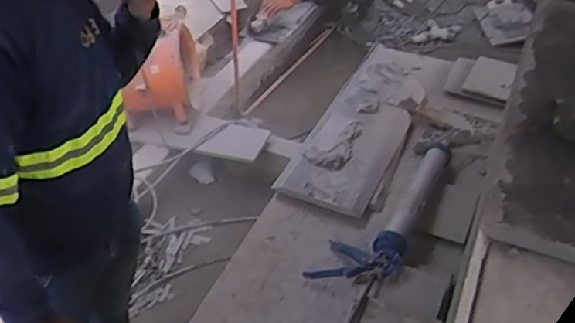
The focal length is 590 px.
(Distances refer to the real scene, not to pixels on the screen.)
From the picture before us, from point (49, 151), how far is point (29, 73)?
0.586 ft

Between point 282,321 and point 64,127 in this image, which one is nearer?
point 64,127

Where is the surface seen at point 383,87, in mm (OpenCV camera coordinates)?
(284, -218, 1735)

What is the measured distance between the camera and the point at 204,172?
270.3 centimetres

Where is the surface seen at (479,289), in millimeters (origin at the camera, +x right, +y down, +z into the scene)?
(227, 151, 693)

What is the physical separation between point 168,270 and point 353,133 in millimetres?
1024

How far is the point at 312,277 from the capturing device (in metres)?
1.20

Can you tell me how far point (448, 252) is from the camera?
48.89 inches

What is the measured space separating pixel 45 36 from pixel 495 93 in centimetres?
126.2

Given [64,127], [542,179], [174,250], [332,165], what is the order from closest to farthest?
1. [542,179]
2. [64,127]
3. [332,165]
4. [174,250]

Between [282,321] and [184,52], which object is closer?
[282,321]

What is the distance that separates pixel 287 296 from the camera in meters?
1.19

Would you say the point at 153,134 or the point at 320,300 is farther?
the point at 153,134

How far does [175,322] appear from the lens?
217.2 cm

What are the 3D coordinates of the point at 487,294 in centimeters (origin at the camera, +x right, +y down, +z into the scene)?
(23.3, 15.4, 68.4)

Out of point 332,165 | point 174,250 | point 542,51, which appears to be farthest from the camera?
point 174,250

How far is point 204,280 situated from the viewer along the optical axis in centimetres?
217.7

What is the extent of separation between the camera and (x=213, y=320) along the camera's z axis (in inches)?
44.52

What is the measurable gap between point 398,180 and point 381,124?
0.23m

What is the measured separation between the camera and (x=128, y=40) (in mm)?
1157

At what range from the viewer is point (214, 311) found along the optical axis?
44.99 inches

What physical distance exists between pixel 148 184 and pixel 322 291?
141.3cm

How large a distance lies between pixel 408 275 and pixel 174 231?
4.578 feet
